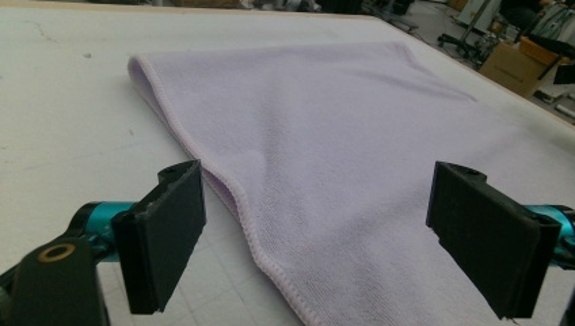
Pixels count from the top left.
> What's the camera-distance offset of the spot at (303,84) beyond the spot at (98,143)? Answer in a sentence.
The spot at (303,84) sits 11.9 cm further back.
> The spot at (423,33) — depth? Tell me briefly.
Roughly 327.0 cm from the viewpoint.
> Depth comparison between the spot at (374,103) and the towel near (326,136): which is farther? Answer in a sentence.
The spot at (374,103) is further.
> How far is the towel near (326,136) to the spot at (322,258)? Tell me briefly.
~10.9 cm
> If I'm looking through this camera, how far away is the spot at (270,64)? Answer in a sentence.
I'd estimate 30.4 cm.
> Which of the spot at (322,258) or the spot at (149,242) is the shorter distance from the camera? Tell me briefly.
The spot at (149,242).
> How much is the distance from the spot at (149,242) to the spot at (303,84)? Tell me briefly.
Close to 24.9 cm.
